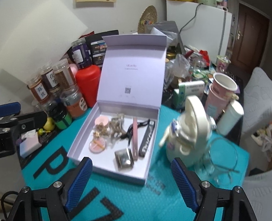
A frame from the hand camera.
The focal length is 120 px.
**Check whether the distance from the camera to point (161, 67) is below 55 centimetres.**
yep

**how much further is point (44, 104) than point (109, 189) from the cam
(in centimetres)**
11.4 centimetres, approximately.

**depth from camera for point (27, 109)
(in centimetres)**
It's 41.6 centimetres away.

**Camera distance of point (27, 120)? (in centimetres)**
Roughly 8.6 centimetres from the viewpoint.

